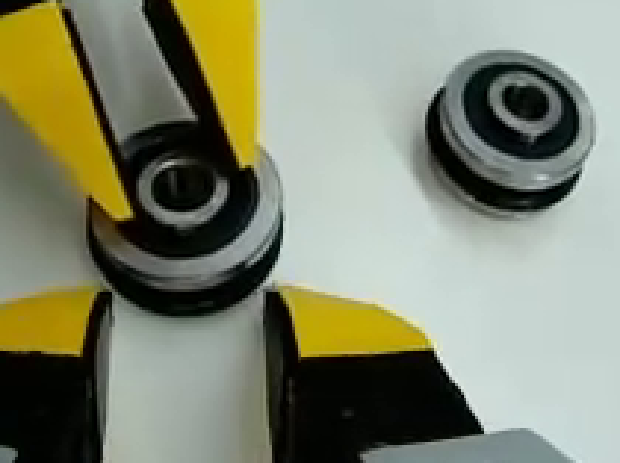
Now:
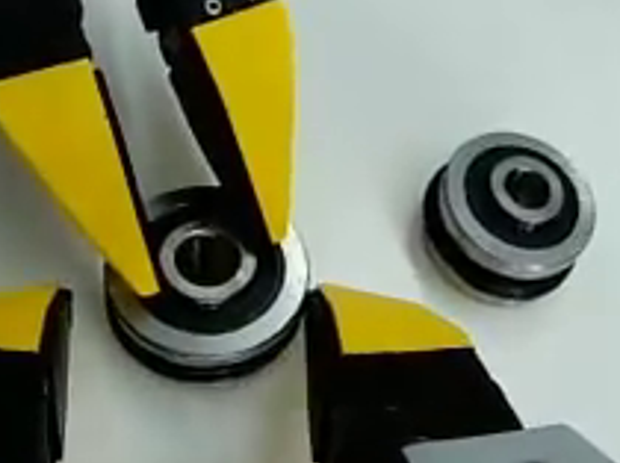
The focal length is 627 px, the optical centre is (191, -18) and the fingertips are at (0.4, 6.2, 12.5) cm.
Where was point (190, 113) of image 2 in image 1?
[165, 50]
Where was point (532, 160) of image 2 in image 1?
[529, 75]
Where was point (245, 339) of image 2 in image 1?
[222, 261]
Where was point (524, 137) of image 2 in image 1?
[520, 54]
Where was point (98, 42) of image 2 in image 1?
out of view
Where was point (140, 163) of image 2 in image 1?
[115, 99]
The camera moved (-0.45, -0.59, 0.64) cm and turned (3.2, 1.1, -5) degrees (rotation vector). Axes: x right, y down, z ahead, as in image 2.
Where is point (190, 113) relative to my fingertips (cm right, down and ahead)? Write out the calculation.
Same point in image 1: (165, 50)
Lens distortion: too large to triangulate
Estimated depth ≈ 13.6 cm
Right of the camera = (x - centre x) * depth / focal length = (190 - 191) * 13.6 / 627 = 0.0 cm
Down from the camera = (y - centre y) * depth / focal length = (113 - (-18)) * 13.6 / 627 = 2.8 cm
From the fingertips = (right, down, depth) - fingertips = (0.0, 2.8, 13.6) - (0.4, 6.2, 12.5) = (-0.4, -3.4, 1.1) cm
Is that point where the fingertips would close? no
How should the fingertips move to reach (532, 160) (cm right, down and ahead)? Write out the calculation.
Same point in image 1: (529, 75)
Lens distortion: too large to triangulate
Estimated depth ≈ 13.1 cm
Right of the camera ≈ 8.2 cm
Down from the camera ≈ 4.3 cm
From the fingertips = (right, down, depth) - fingertips = (8.2, 4.3, 13.1) - (0.4, 6.2, 12.5) = (7.8, -1.9, 0.6) cm
Is that point where the fingertips would close? no
